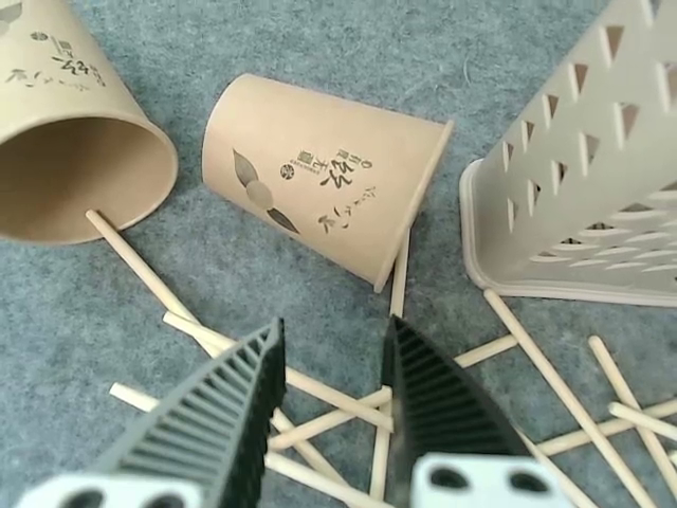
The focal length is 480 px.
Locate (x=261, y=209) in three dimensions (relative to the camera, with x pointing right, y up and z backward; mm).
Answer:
(-30, 18, -187)

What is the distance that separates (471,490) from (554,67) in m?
0.263

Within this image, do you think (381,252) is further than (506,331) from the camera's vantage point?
No

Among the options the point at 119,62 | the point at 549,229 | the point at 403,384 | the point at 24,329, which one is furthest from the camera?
the point at 119,62

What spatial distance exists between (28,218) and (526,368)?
22.1 centimetres

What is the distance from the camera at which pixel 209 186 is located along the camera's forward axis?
0.652 ft

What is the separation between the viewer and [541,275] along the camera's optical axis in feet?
0.666

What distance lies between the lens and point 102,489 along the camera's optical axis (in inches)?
2.80

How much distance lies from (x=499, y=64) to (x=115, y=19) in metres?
0.206

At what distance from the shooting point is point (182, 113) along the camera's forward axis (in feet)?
0.772

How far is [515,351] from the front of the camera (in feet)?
0.704

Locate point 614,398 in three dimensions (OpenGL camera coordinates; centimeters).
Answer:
(12.3, -6.3, -21.3)

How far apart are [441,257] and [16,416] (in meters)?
0.190

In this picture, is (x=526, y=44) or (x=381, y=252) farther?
(x=526, y=44)

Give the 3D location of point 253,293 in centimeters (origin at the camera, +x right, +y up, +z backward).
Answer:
(-3.7, -1.7, -21.1)

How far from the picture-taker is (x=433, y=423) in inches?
3.41

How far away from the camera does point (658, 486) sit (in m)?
0.204

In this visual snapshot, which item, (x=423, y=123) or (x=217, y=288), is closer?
(x=423, y=123)

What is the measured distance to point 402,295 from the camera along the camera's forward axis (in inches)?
8.43

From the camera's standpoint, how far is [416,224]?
0.229 m

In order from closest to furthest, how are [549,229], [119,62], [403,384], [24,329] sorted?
[403,384], [549,229], [24,329], [119,62]

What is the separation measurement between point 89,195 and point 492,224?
179mm

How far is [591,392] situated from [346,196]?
0.144 meters
